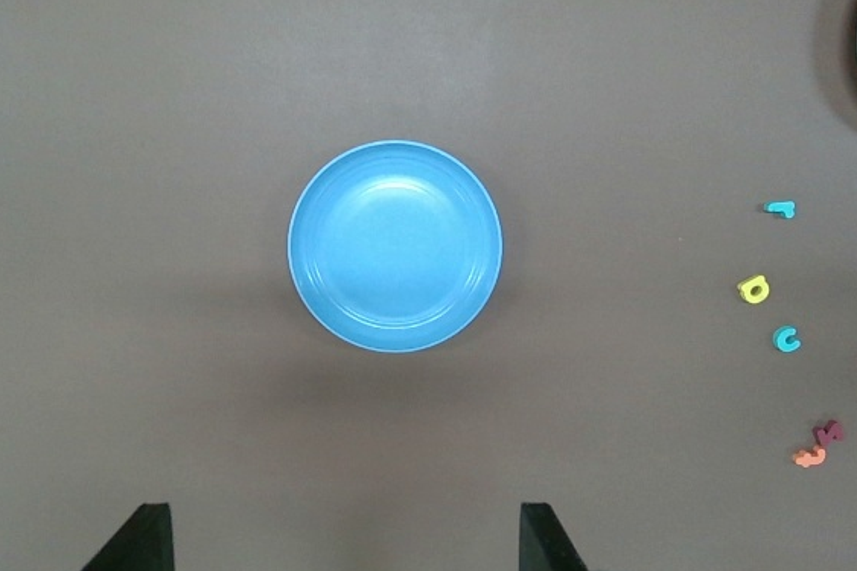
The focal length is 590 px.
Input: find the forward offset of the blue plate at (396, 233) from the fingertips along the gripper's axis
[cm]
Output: 40.3
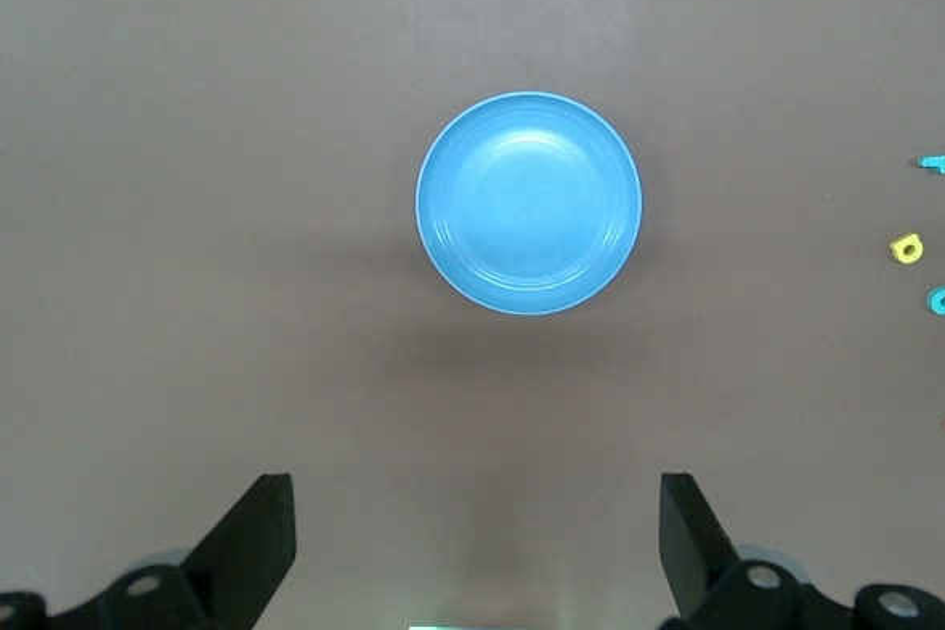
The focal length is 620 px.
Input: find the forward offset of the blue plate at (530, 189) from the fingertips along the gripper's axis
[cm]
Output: 40.3
